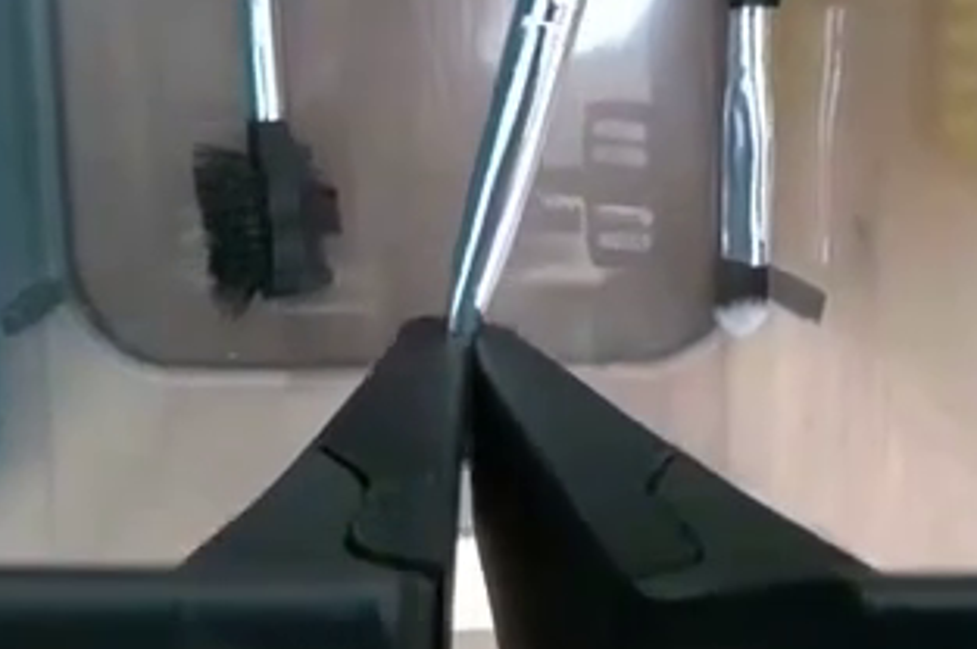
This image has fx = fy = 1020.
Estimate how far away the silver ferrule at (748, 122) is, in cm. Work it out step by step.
Real size ≈ 4.3 cm
Opposite edges: (745, 263), (751, 7)
Size in pixels = sqrt((751 - 745)^2 + (263 - 7)^2) = 256 px
Depth = focal length * real size / size in pixels = 1020 * 4.3 / 256 = 17.1 cm
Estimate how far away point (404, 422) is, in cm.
7.9
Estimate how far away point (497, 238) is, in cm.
10.2
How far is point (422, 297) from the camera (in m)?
0.178
